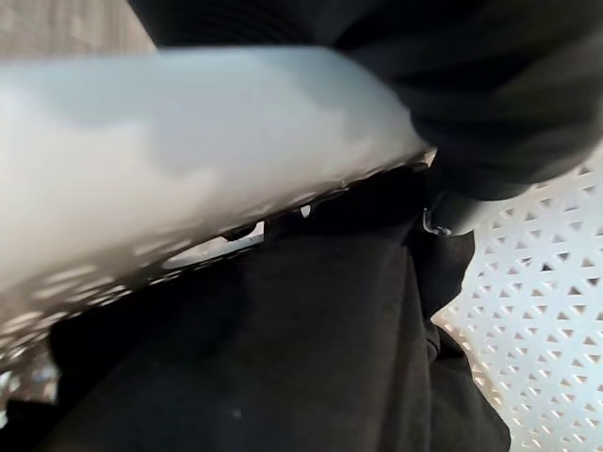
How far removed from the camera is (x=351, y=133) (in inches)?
2.35

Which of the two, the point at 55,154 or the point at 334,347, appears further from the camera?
the point at 334,347

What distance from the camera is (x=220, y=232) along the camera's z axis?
63 mm

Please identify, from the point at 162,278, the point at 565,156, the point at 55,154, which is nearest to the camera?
the point at 55,154

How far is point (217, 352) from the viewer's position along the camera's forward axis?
0.234 ft

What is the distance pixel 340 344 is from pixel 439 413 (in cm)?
6.5

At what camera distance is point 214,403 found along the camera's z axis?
6.4 centimetres

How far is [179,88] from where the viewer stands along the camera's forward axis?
4.2 cm

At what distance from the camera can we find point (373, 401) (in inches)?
2.57

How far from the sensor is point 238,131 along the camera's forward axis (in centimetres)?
4.7

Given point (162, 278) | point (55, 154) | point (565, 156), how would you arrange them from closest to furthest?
1. point (55, 154)
2. point (565, 156)
3. point (162, 278)

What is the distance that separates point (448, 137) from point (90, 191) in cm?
6.4

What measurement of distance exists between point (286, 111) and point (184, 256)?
0.137ft

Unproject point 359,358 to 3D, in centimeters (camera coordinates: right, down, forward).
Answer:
(1.2, 2.8, 7.0)

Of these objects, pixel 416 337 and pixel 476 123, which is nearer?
pixel 476 123

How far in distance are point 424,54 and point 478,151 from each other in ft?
0.08

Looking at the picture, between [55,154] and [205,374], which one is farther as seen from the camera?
[205,374]

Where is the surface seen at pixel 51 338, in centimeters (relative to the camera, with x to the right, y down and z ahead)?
(-7.2, 2.7, 8.2)

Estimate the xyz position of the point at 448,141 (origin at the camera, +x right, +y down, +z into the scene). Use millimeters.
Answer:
(29, -21, 62)

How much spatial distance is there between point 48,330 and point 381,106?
100 millimetres

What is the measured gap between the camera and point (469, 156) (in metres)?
0.06

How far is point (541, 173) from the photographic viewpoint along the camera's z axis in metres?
0.07
